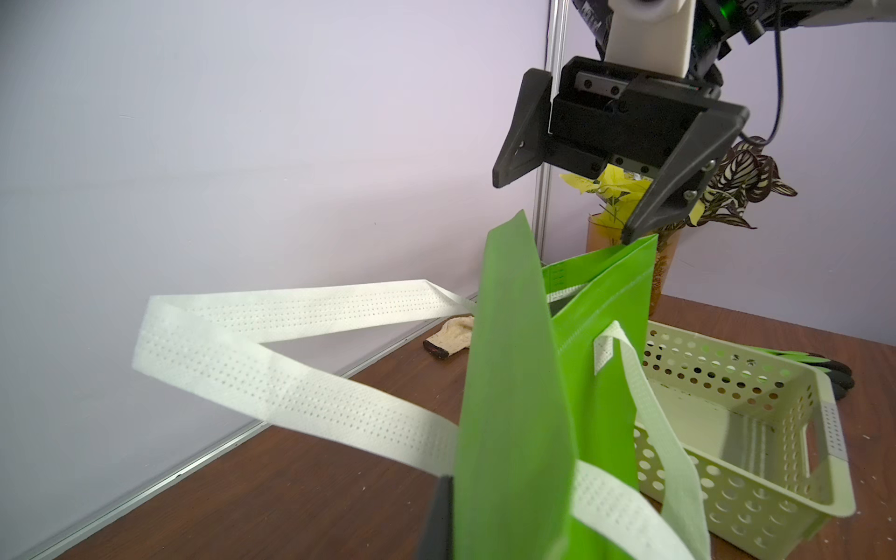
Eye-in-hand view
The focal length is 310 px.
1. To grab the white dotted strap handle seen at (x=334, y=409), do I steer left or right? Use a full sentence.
Compared with the jaws, the white dotted strap handle seen at (x=334, y=409) is off to the left.
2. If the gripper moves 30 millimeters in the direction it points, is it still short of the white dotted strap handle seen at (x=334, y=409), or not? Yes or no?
no
